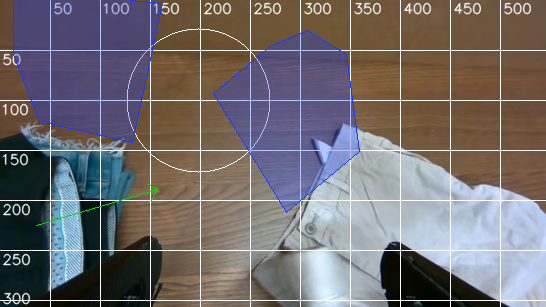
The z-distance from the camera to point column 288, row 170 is 449 millimetres.
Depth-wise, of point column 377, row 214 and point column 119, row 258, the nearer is point column 119, row 258.
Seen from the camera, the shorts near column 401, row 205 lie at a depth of 454 millimetres.
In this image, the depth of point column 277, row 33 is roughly 485 millimetres.
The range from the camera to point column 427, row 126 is 535 millimetres.
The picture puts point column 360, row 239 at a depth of 417 millimetres.
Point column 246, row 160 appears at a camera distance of 443 millimetres.
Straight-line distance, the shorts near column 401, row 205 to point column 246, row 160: 263 millimetres.
